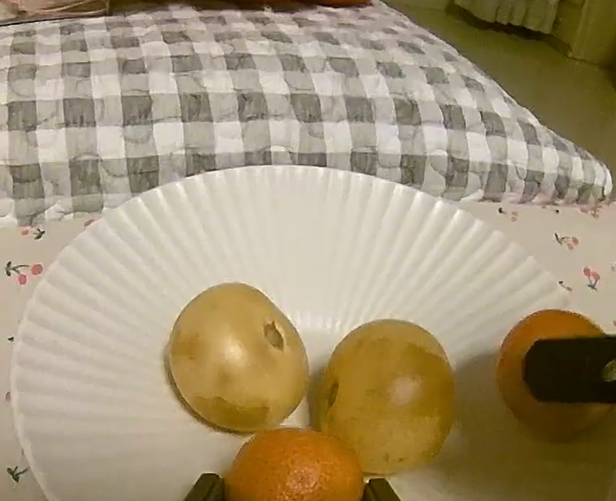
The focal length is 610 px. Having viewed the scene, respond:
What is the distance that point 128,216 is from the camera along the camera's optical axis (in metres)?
0.240

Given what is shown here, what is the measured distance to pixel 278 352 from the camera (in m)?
0.194

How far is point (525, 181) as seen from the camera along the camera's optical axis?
37.6cm

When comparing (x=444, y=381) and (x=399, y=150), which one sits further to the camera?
(x=399, y=150)

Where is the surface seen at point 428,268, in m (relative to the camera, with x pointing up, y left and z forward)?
(-0.007, -0.052, 0.261)

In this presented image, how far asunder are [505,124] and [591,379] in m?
0.276

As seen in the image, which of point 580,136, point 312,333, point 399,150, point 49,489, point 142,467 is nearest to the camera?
point 49,489

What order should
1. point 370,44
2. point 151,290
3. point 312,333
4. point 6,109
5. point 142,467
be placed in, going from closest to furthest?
point 142,467, point 151,290, point 312,333, point 6,109, point 370,44

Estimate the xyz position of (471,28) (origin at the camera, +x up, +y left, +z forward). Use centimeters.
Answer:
(84.0, -59.9, 210.6)

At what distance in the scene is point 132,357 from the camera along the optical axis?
0.204 m

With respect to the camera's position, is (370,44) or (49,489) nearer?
(49,489)

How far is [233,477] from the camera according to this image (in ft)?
0.427

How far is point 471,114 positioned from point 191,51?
0.560 feet

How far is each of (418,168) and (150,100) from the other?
0.154m

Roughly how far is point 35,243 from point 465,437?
0.209 m

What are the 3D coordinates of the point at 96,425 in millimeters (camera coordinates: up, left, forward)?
(-52, 65, 173)

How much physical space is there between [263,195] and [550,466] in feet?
0.532

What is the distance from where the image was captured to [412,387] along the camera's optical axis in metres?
0.181

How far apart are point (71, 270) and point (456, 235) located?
0.532ft

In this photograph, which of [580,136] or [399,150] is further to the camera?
[580,136]

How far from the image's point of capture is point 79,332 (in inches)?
7.77

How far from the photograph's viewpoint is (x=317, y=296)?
0.846 feet

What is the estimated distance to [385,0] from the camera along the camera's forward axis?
7.199 feet
